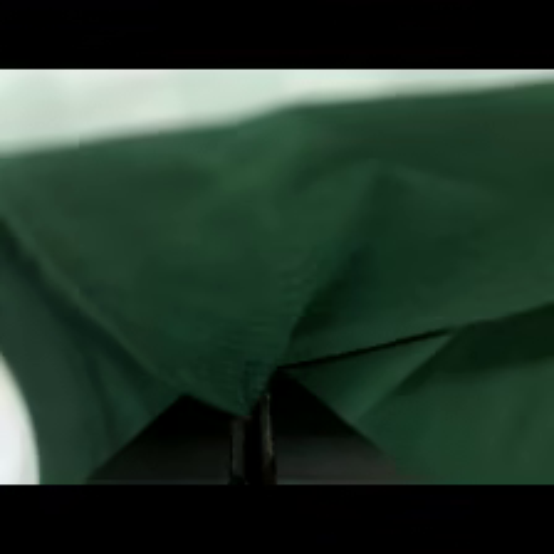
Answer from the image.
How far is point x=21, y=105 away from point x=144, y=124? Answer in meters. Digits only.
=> 0.042
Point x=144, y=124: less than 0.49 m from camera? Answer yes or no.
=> Yes
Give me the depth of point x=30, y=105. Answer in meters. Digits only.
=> 0.204
